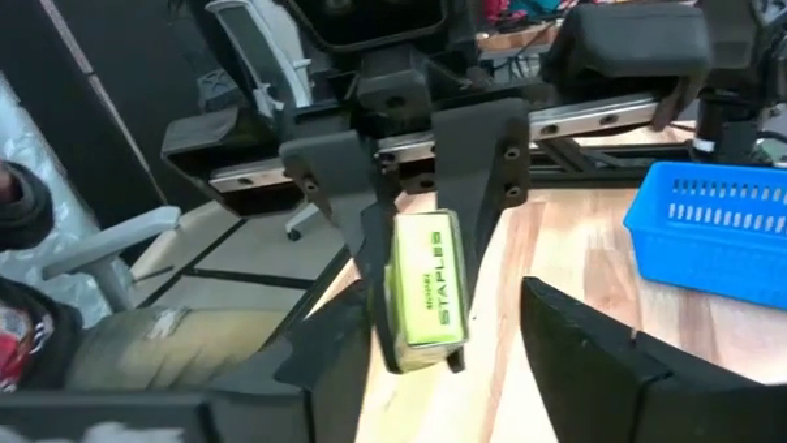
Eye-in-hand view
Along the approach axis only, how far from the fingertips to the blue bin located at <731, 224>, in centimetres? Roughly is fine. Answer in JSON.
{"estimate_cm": 25}
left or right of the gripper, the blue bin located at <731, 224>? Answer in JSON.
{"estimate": "right"}
